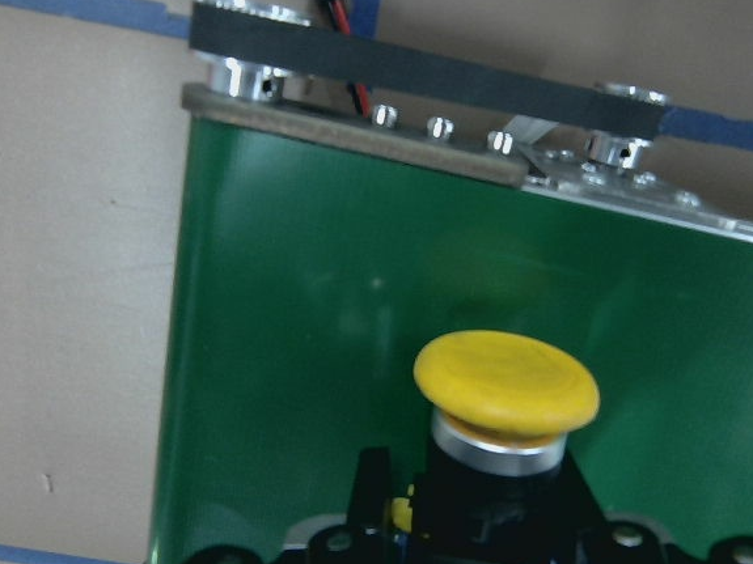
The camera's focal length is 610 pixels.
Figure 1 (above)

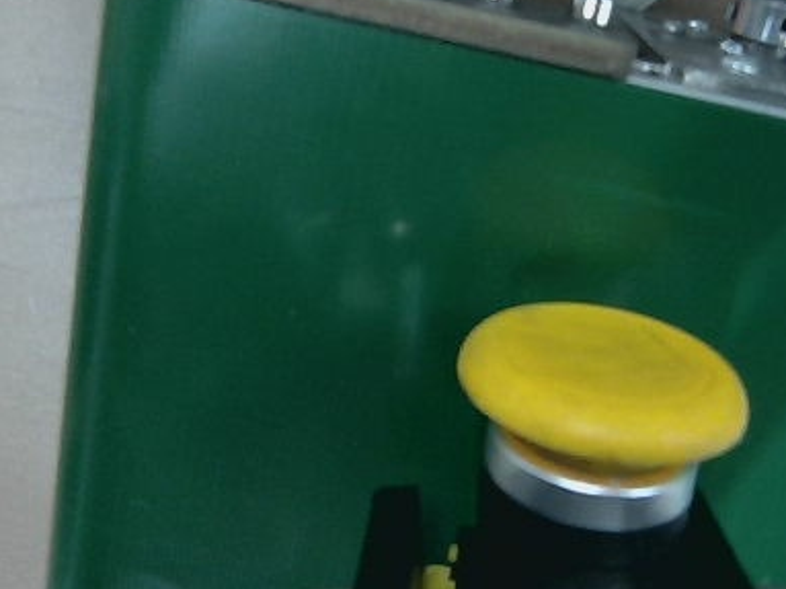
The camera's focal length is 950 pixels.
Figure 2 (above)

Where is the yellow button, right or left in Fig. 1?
right

